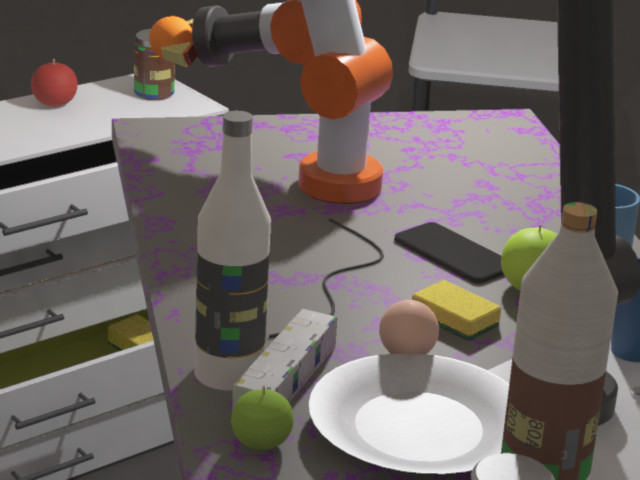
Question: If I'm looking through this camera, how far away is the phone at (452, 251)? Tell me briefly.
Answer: Depth: 2.04 m.

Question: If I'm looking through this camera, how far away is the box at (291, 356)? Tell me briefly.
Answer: Depth: 1.72 m.

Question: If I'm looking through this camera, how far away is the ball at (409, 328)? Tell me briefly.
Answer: Depth: 1.76 m.

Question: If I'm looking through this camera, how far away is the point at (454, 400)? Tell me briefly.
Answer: Depth: 1.72 m.

